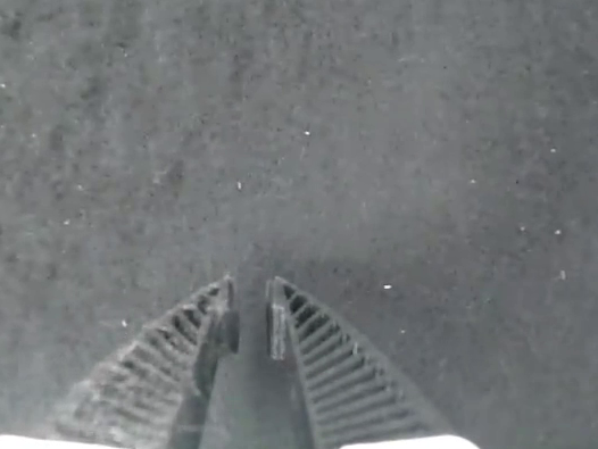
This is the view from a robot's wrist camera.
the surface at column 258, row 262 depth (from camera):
14 cm
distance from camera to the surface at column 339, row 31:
15 cm
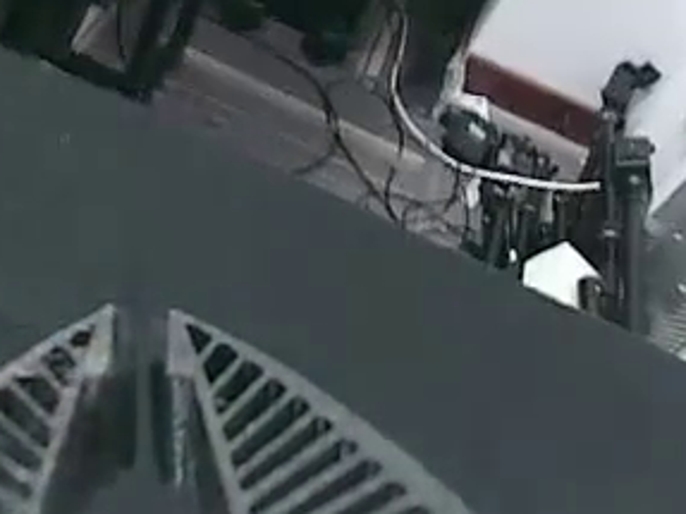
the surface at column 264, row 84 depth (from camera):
155 cm
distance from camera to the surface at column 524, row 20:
165 cm
